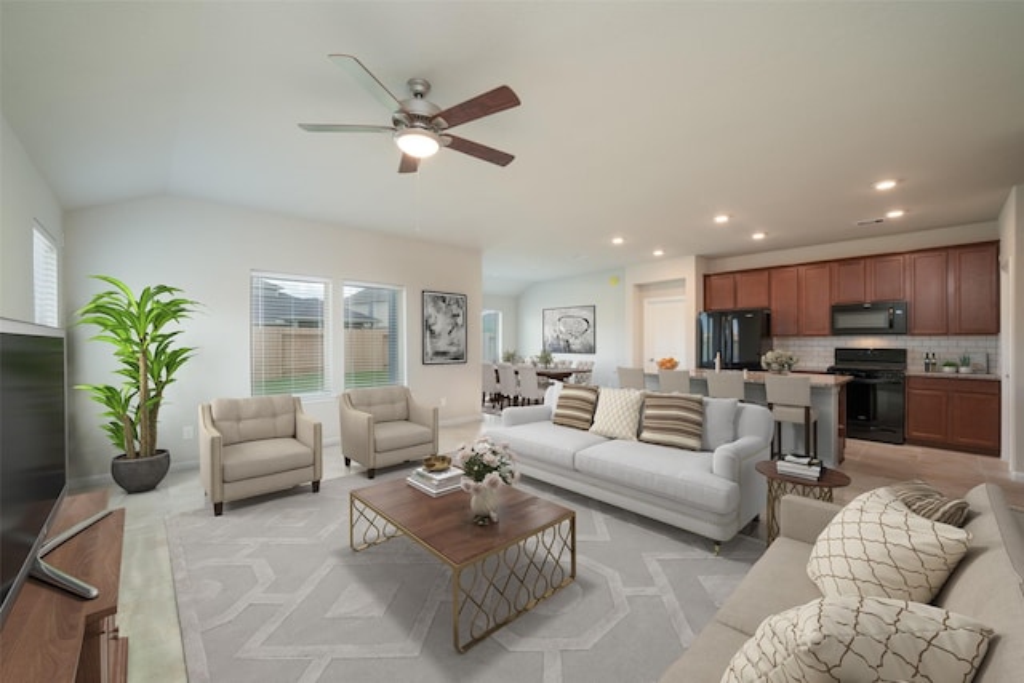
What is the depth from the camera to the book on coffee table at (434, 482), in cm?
264.6
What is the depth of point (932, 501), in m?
1.433
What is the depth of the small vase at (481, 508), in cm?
220.5
